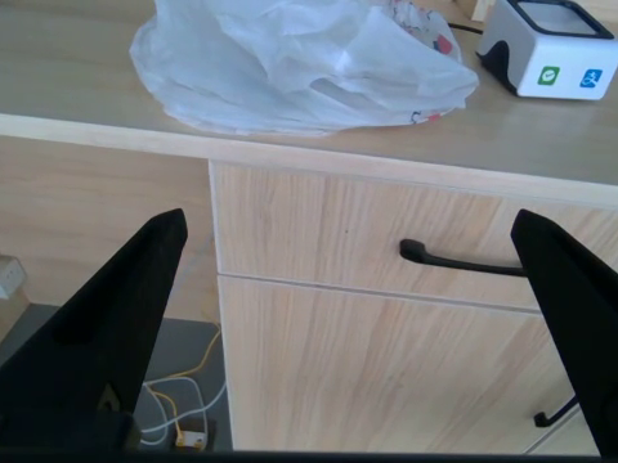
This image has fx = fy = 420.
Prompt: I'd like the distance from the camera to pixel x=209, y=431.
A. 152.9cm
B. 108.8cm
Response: B. 108.8cm

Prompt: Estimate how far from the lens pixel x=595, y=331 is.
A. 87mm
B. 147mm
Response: A. 87mm

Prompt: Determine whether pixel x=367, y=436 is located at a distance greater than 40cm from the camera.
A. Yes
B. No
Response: A. Yes

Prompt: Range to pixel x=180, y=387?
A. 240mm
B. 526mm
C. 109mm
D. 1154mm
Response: D. 1154mm

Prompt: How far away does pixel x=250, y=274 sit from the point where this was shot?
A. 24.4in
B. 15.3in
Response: B. 15.3in

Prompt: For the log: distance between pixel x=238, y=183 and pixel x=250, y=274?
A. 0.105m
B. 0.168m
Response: A. 0.105m

